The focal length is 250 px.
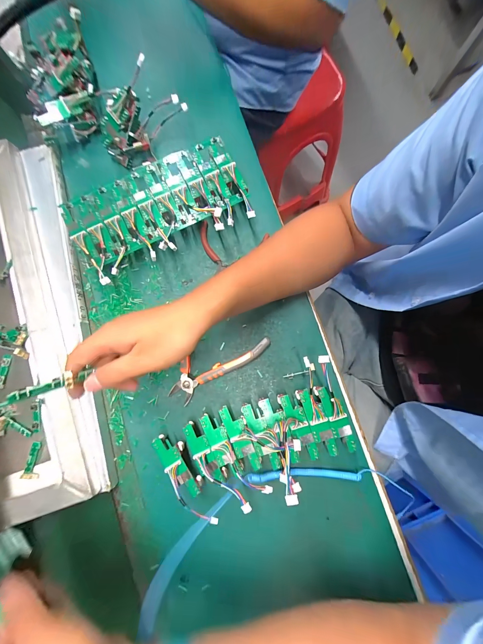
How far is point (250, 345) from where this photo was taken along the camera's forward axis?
0.366 meters

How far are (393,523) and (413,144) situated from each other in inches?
17.33

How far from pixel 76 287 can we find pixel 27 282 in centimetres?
5.5

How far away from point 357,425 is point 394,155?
32.7cm

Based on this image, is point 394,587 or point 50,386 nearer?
point 50,386

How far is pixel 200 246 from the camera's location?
38.7cm

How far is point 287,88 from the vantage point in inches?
23.01

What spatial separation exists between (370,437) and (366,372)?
4.47 inches

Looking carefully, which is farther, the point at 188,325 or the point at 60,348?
the point at 60,348

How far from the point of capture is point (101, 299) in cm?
37.8

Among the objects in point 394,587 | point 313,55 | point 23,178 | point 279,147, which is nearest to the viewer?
point 394,587

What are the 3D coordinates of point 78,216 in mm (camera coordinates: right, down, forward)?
(-233, -150, 356)

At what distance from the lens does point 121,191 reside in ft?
1.170

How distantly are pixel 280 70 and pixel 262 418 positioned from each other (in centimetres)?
71.8

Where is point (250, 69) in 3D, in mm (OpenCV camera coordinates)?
(21, -552, 546)

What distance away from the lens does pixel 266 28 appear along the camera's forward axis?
41.1 centimetres

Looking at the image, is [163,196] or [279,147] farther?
[279,147]

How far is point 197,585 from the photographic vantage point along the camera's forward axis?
0.321 metres

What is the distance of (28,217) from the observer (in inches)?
14.65

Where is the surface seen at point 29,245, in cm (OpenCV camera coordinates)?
(-30.4, -11.0, 35.8)

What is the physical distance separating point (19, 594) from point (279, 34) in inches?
31.69

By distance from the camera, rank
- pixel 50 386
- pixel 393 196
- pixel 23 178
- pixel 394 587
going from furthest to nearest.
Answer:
pixel 23 178, pixel 394 587, pixel 393 196, pixel 50 386

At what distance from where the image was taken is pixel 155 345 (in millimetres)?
231
